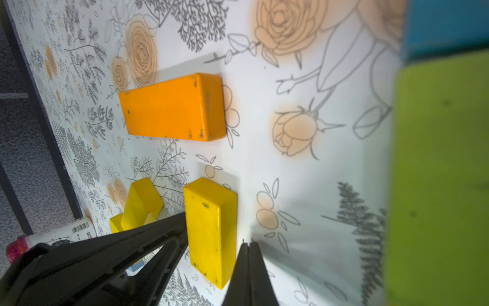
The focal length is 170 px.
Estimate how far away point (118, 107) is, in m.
0.158
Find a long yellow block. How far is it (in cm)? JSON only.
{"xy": [211, 202], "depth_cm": 8.8}
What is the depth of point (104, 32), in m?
0.138
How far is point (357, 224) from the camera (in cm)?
6.4
